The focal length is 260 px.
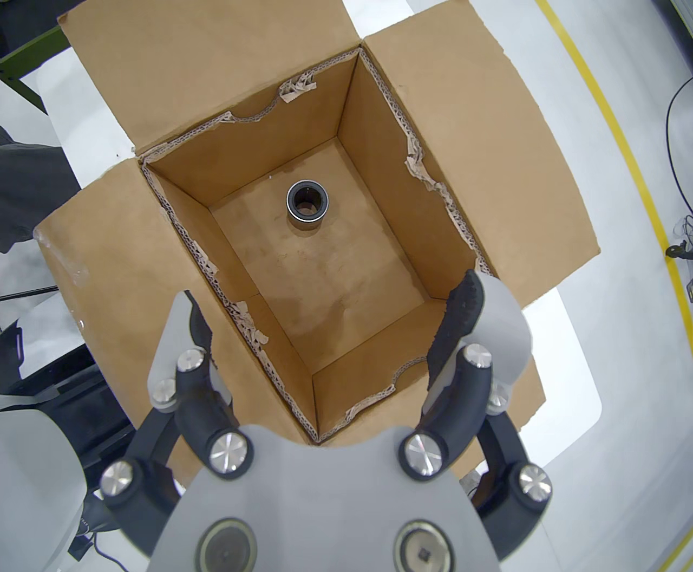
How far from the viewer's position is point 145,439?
7.1cm

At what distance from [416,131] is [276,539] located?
11.09 inches

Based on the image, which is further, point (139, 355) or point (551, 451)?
point (551, 451)

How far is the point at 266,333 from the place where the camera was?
0.272m

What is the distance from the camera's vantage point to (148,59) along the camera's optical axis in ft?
0.635

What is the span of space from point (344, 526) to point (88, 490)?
874mm

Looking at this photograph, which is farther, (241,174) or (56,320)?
(56,320)

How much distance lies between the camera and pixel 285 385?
0.230 meters

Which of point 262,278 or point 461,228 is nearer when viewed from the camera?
point 461,228

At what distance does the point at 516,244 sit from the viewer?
24.3cm

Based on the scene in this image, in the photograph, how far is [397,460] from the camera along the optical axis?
0.056 metres

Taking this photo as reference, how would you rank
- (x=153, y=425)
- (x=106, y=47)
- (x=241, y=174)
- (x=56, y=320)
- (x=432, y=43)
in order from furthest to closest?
(x=56, y=320) → (x=241, y=174) → (x=432, y=43) → (x=106, y=47) → (x=153, y=425)

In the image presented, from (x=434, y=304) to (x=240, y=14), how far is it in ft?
1.249

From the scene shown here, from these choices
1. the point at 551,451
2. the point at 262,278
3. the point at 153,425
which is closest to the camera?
the point at 153,425

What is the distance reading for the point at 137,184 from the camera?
20.5 centimetres

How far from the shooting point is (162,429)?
0.074 m

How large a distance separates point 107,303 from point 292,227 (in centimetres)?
22.8

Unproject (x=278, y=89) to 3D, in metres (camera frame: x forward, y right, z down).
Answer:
(0.231, -0.053, -0.170)

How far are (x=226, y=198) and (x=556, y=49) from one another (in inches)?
74.10

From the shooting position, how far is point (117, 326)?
8.12 inches

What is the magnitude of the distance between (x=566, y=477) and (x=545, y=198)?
1690mm

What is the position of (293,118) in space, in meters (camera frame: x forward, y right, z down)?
(0.279, -0.048, -0.172)

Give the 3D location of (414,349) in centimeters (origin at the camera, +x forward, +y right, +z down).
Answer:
(28.2, 8.6, 8.2)
